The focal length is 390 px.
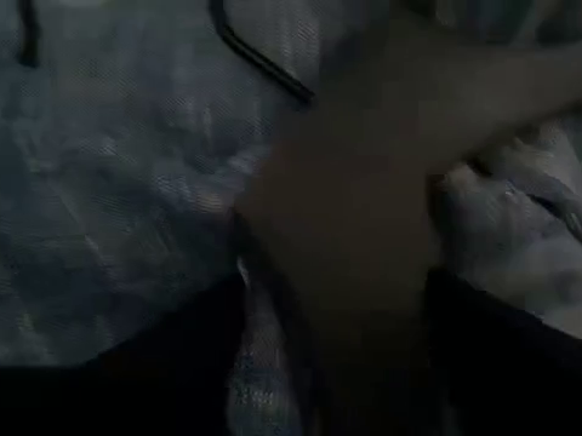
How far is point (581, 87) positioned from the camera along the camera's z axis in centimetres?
13.1

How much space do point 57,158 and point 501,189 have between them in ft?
0.420

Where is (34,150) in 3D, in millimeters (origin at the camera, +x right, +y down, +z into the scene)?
(-72, -19, 109)

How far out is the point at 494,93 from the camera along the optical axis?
0.401ft

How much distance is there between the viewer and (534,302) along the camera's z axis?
0.349ft

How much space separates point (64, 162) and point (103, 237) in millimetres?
24

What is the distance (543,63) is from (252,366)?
132 millimetres

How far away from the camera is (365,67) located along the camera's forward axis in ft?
0.397

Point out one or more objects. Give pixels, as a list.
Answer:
- dark hanger (353,242)

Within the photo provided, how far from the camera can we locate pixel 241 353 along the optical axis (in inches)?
3.77

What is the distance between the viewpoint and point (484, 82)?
0.123 metres

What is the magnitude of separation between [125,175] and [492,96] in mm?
113

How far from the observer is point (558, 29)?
13.5 centimetres

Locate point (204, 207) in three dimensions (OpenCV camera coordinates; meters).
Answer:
(-0.023, -0.003, 0.105)

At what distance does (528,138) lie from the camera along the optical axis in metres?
0.126
